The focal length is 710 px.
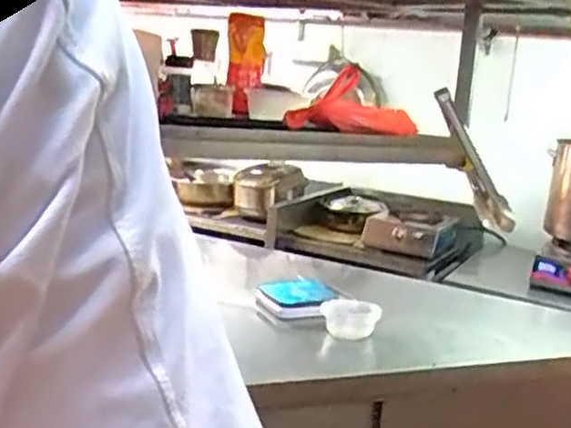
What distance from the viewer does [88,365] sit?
233 mm

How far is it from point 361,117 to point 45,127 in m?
1.039

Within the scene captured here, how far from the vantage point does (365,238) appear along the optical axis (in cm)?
288.0

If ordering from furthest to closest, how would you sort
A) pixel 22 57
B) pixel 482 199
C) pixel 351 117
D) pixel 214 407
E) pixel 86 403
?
pixel 482 199
pixel 351 117
pixel 214 407
pixel 86 403
pixel 22 57

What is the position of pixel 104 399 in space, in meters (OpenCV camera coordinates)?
(-0.059, 0.061, 0.236)

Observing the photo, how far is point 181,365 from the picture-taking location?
253mm

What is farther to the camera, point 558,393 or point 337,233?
point 337,233

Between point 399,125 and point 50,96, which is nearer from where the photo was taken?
point 50,96

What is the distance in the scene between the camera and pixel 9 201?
8.06 inches

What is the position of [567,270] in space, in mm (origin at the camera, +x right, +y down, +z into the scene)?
(998, 198, 2492)

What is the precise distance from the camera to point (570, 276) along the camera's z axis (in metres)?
2.521

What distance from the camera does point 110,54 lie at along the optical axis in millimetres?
221

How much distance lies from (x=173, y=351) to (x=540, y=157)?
2.567 metres

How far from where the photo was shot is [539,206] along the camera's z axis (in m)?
2.685

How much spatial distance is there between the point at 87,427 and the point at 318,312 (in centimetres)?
119.2

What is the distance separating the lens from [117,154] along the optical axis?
0.226 metres

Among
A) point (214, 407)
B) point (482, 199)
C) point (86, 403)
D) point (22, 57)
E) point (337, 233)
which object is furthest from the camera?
point (337, 233)

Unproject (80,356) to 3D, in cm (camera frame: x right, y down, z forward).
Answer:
(-6.6, 4.6, 23.2)

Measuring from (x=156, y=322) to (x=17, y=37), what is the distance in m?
0.102

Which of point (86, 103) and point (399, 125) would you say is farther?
point (399, 125)

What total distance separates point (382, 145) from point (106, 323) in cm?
107.1

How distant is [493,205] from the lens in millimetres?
1344

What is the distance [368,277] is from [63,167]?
230.1 centimetres
